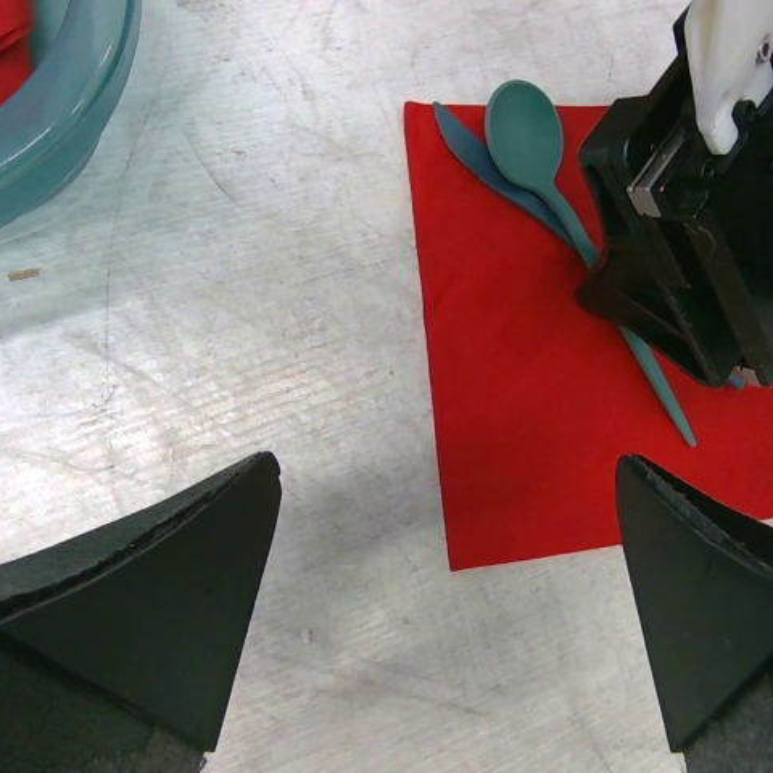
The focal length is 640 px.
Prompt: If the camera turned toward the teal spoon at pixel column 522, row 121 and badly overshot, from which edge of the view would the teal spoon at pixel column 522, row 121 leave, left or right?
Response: Left.

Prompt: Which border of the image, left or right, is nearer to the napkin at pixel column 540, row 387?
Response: Right.

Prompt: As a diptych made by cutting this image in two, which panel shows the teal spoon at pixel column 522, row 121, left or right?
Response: Right.

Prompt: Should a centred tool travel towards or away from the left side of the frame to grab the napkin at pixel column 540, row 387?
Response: Away from.

